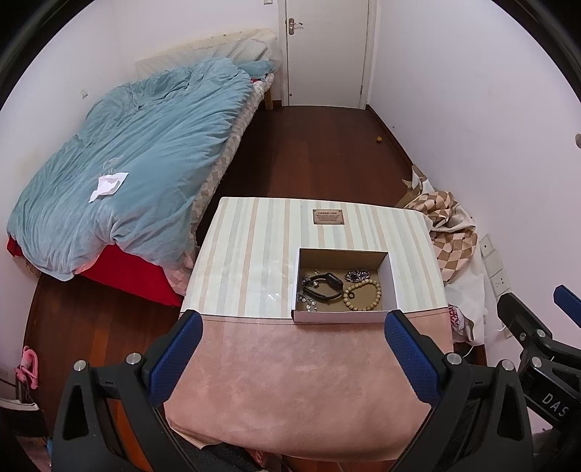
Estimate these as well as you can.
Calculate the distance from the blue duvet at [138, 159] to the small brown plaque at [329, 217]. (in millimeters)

529 mm

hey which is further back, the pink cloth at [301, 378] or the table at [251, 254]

The table

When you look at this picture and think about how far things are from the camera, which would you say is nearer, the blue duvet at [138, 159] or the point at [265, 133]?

The blue duvet at [138, 159]

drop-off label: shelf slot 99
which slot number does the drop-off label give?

slot 99

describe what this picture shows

A bedroom seen from above, with an open box of jewelry-like items on a striped surface, a bed at left, a door at the back and black gripper parts in the foreground.

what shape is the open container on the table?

rectangular box

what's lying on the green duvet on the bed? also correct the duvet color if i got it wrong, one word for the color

blue

